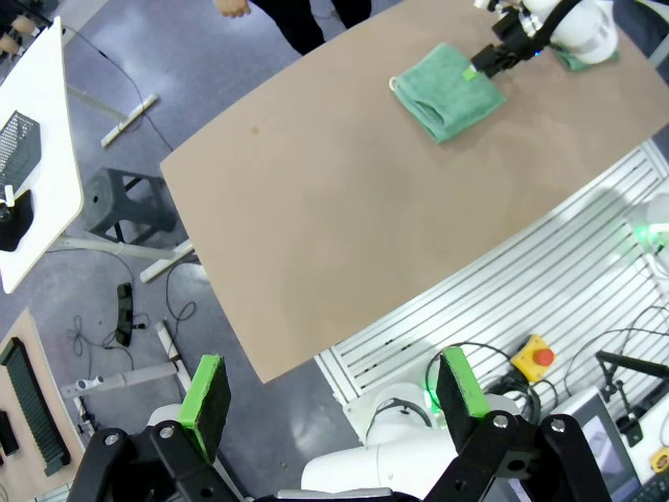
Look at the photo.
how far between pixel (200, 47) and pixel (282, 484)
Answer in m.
~2.508 m

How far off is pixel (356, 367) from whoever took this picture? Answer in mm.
~854 mm

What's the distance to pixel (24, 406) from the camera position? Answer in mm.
~946 mm

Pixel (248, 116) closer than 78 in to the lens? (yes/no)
yes

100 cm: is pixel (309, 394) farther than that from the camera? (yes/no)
yes

